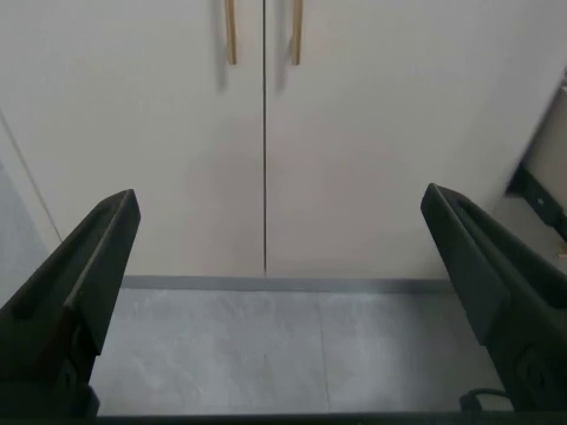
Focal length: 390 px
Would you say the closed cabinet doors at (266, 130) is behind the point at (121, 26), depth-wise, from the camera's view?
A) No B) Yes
B)

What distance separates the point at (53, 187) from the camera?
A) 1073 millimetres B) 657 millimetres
B)

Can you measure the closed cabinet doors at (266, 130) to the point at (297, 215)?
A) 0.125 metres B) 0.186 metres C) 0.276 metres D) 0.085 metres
B)

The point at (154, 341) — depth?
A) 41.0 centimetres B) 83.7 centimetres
B)

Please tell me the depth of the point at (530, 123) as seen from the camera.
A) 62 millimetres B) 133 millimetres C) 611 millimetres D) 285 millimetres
C)

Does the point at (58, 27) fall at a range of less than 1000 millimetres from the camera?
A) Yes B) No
A)

